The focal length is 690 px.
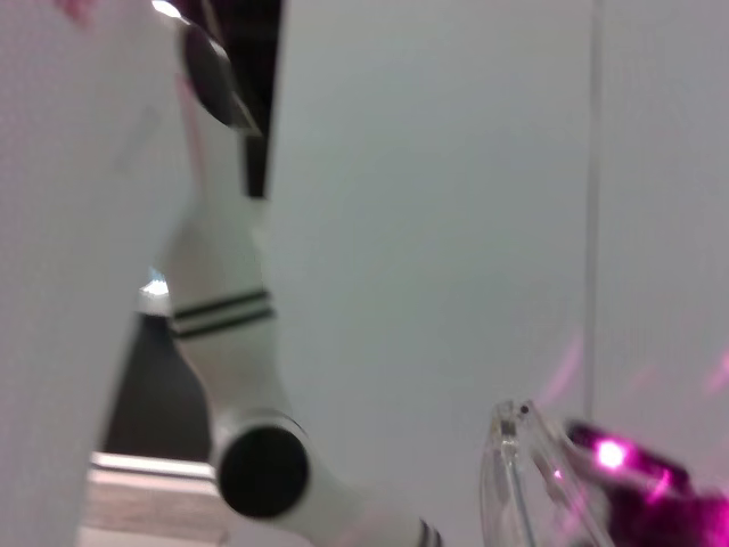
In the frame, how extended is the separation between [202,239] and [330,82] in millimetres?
495

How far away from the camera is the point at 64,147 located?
9.60 inches

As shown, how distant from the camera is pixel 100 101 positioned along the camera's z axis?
0.267m

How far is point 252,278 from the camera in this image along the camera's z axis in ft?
1.491

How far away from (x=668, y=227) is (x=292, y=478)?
559 mm

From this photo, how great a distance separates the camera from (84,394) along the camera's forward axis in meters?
0.283

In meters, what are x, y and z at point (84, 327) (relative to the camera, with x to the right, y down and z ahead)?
(-0.114, 0.020, 0.275)

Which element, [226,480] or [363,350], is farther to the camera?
[363,350]

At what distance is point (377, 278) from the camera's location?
0.820 m

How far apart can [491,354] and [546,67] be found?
364 mm

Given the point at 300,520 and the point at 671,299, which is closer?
the point at 300,520

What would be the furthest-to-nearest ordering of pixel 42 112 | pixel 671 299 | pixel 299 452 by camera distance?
pixel 671 299
pixel 299 452
pixel 42 112

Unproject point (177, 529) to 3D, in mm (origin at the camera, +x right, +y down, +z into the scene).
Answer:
(-1028, 1335, 3664)

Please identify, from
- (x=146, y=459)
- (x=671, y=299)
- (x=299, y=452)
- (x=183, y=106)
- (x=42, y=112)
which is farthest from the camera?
(x=146, y=459)

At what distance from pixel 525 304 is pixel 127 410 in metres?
3.768

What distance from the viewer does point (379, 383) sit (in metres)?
0.794

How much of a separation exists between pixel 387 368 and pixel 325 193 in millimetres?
229

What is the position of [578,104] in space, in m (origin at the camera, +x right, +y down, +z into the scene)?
(0.250, -0.208, 0.843)

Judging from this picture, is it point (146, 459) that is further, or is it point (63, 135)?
point (146, 459)

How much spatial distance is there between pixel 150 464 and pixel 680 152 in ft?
12.462

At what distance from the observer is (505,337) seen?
2.595 feet

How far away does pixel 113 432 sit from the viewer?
409.4cm

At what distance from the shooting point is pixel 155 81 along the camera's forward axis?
321 mm
